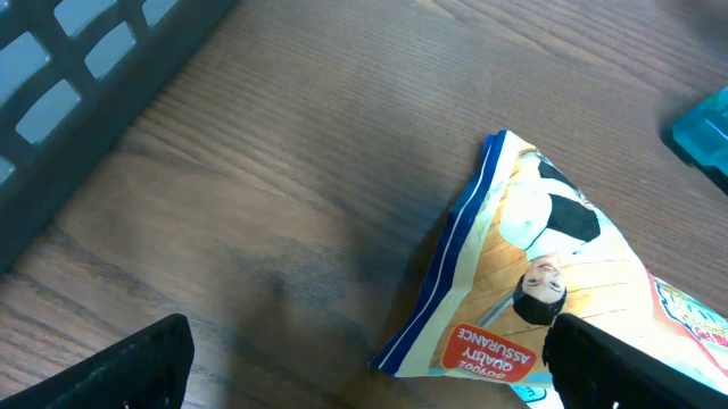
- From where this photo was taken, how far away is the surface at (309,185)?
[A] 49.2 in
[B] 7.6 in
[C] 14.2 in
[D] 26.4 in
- [B] 7.6 in
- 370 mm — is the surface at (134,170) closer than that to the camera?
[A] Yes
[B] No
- [A] Yes
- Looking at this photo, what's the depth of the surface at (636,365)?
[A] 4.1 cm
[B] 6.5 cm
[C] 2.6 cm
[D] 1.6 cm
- [B] 6.5 cm
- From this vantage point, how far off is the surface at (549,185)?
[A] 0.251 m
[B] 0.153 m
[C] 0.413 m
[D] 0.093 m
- [B] 0.153 m
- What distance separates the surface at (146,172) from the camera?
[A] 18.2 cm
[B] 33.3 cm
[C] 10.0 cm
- [A] 18.2 cm
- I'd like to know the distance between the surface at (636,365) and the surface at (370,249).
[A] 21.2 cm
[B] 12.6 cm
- [B] 12.6 cm
